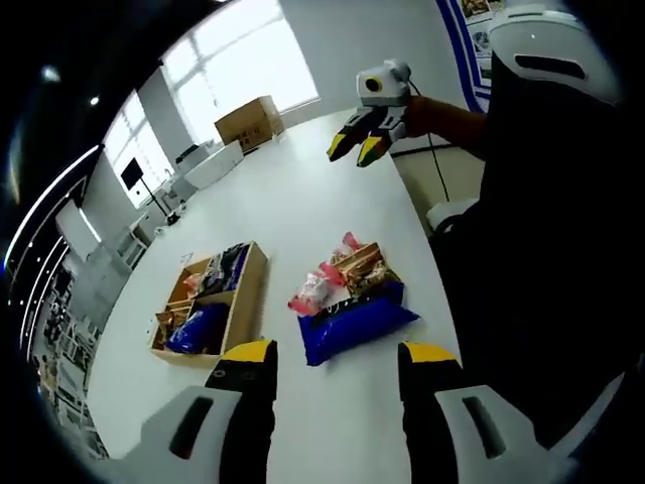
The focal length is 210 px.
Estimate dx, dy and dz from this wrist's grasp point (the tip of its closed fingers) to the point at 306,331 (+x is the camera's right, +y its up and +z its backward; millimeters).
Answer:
(-25, -37, -76)

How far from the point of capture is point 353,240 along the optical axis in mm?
293

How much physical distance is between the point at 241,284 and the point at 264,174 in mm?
598

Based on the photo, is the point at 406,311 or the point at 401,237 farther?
the point at 401,237

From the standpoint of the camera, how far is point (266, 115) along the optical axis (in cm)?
138.2

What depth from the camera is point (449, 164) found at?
1.774 meters

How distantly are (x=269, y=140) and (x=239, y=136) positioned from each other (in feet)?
0.999

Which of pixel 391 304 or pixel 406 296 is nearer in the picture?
pixel 391 304

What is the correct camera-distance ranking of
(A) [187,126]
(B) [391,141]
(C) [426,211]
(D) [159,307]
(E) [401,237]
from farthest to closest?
(A) [187,126]
(C) [426,211]
(D) [159,307]
(E) [401,237]
(B) [391,141]

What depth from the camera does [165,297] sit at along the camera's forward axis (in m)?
0.393

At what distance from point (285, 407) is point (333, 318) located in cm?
11.7

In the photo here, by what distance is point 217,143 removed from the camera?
208.2 centimetres

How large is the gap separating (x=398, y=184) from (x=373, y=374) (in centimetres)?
34.8

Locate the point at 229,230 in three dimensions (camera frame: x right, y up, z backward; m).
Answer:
(-0.277, 0.038, -0.506)

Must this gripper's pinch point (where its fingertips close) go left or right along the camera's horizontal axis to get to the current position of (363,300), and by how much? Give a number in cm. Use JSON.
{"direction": "right", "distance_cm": 3.0}

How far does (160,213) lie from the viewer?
2607mm

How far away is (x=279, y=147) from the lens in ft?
3.490

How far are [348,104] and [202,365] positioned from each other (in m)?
2.369

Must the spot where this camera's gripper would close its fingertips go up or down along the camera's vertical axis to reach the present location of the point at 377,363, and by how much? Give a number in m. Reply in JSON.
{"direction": "down", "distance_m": 0.068}

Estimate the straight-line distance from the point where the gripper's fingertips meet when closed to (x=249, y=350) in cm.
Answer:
5.3

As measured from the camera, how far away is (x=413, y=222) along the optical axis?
311mm

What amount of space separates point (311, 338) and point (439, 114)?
15.42 inches

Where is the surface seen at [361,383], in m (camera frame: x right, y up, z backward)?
(0.026, -0.135, -0.173)

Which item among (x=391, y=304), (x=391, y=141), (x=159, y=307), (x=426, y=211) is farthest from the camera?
(x=426, y=211)

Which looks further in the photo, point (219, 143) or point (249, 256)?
point (219, 143)

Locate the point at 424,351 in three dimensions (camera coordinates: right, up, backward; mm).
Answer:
(45, -53, -89)

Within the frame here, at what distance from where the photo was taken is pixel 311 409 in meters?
0.164
